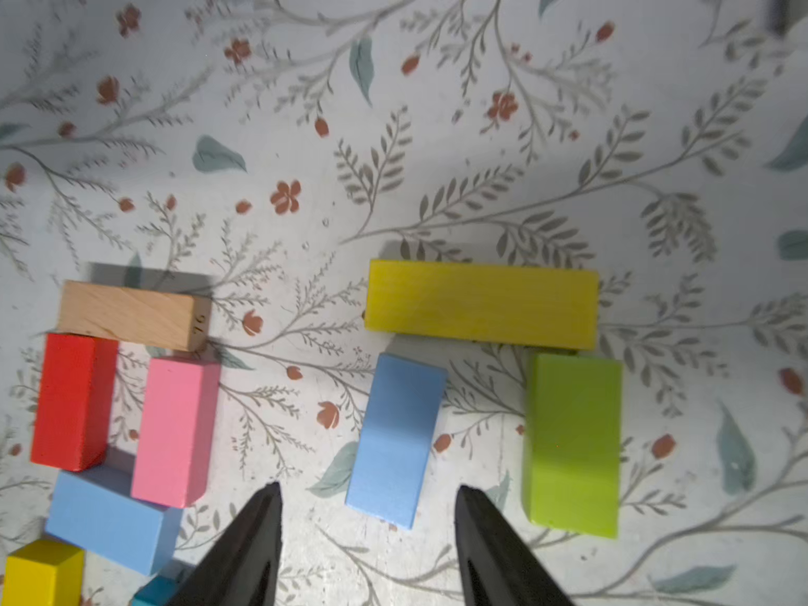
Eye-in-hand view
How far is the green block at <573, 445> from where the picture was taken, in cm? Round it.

13 centimeters.

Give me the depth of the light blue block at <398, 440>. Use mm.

142 millimeters.

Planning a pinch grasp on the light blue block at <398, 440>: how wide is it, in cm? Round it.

3 centimeters.

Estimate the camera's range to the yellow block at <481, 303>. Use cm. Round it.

14 centimeters.

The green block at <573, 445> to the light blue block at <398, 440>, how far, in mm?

65 millimeters.

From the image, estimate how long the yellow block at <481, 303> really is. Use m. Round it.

0.09 meters.

